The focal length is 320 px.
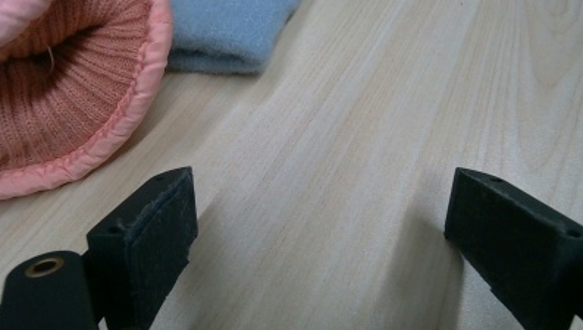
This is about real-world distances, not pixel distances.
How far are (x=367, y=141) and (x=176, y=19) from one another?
87 mm

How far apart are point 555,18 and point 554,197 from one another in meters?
0.099

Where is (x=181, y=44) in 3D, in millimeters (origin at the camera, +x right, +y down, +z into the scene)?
(-42, -46, 121)

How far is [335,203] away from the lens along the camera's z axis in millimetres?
108

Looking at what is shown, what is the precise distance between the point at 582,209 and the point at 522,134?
32 millimetres

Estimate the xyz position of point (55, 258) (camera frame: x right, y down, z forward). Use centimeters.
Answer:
(-4.4, 1.8, 5.9)

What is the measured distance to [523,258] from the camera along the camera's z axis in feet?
0.217

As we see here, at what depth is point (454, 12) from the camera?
6.05 inches

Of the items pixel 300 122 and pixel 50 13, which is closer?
pixel 50 13

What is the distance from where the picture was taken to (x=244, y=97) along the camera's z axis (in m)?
0.129

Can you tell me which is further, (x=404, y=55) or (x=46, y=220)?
(x=404, y=55)

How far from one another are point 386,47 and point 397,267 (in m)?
0.096

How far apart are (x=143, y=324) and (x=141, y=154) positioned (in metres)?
0.068

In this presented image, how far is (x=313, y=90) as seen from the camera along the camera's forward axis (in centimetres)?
13.0

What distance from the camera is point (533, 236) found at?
2.51 inches

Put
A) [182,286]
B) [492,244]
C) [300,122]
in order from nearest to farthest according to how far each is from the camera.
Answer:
[492,244] < [182,286] < [300,122]

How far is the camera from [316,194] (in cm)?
10.9

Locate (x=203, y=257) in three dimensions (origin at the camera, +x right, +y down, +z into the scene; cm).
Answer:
(-2.7, 2.9, 9.9)

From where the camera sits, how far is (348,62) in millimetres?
138

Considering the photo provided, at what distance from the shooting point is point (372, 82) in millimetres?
132

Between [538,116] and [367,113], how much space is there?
6.8 cm

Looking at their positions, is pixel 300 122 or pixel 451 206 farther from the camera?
pixel 300 122

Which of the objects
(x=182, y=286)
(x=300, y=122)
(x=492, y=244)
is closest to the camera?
(x=492, y=244)
